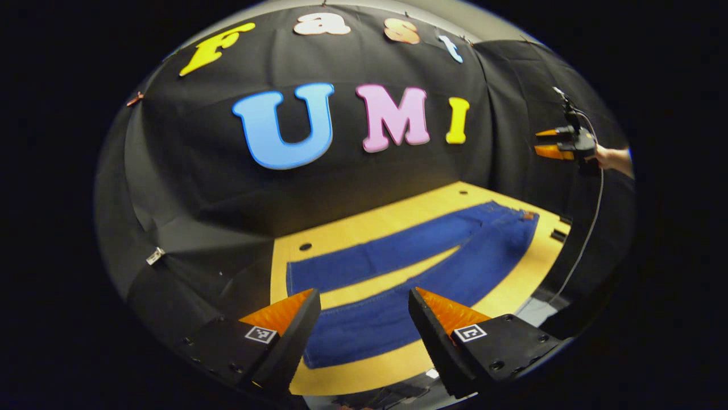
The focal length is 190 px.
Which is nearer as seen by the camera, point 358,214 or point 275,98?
point 275,98

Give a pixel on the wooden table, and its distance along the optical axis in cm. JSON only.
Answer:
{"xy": [364, 225], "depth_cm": 68.9}

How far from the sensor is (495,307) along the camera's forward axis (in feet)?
0.848

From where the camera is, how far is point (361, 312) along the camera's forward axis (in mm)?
352

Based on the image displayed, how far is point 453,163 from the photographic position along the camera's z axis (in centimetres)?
80.1

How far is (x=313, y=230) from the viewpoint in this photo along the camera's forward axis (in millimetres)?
700

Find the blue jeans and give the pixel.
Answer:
(449, 275)

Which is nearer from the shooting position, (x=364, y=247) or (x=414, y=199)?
(x=364, y=247)

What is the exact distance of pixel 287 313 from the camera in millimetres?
93

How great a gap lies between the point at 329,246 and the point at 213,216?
0.449 meters

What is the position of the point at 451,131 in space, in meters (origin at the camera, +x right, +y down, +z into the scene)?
(0.405, -0.403, 0.704)

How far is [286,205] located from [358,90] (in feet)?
1.708

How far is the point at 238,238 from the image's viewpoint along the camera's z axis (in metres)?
0.559

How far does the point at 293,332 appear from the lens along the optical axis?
0.235ft

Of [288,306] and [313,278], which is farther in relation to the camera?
[313,278]

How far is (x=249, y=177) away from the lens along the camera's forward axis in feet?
1.688

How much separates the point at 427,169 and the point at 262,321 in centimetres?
81.8

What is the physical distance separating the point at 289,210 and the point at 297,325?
1.956 ft

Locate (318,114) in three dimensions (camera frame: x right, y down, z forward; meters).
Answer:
(-0.138, -0.327, 0.479)
